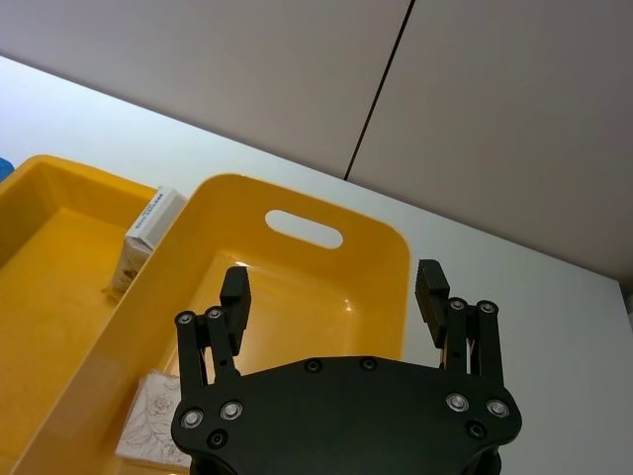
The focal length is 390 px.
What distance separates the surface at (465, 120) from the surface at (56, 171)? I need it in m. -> I get 0.458 metres.
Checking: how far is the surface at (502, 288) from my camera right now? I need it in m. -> Maybe 0.501 metres.
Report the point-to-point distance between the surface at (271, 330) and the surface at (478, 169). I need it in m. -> Approximately 0.350 metres.
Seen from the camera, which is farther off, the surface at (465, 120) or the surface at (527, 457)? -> Farther: the surface at (465, 120)
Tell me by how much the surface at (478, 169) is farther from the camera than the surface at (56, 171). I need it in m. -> It's 0.148 metres farther away.
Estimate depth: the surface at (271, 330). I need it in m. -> 0.386 metres from the camera.
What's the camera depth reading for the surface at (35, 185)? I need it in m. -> About 0.377 metres.
